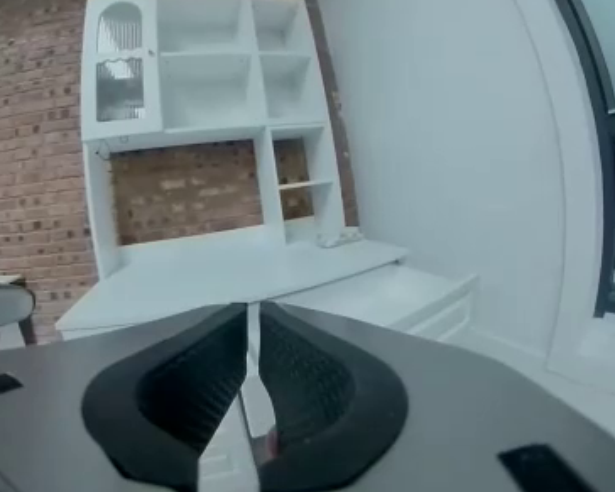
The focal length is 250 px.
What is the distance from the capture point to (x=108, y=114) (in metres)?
0.632

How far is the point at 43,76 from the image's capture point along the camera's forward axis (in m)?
0.628

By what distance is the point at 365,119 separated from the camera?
1203mm

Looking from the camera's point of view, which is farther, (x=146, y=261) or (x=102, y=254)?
(x=146, y=261)

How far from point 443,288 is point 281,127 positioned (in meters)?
0.783

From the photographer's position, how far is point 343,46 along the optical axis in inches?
43.86

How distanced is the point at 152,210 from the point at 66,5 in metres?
1.242

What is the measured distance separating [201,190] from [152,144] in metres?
0.320

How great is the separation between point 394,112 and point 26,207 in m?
1.765

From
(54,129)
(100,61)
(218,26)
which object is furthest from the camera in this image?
(218,26)

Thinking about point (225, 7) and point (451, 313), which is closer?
point (451, 313)

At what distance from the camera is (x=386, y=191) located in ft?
3.986

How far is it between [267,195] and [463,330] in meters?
0.843

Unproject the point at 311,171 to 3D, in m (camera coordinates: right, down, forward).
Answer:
(0.027, -0.358, 1.216)

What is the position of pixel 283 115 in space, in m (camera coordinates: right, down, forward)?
(-0.108, -0.638, 1.148)

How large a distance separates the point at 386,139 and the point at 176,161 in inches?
39.07

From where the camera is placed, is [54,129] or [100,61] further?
[54,129]

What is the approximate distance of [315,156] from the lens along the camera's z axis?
1147 millimetres

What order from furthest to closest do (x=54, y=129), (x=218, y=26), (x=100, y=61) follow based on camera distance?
(x=218, y=26) > (x=54, y=129) > (x=100, y=61)

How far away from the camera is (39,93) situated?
64.6cm

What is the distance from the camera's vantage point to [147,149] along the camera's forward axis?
96.0 centimetres

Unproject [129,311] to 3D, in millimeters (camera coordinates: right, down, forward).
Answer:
(-421, 184, 544)

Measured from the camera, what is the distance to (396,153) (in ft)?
3.574
